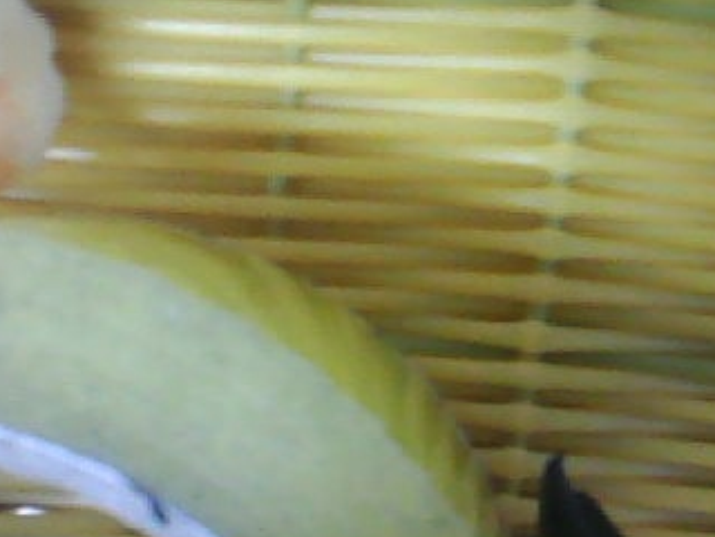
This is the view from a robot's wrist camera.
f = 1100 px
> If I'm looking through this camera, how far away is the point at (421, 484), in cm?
About 8.0 centimeters
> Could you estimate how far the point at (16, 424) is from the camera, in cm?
About 7.8 centimeters
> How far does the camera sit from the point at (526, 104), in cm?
About 13.7 centimeters
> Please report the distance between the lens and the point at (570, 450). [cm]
About 13.9 centimeters
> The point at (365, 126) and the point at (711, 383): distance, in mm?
About 55 millimeters
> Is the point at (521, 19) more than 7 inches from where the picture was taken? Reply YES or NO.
NO
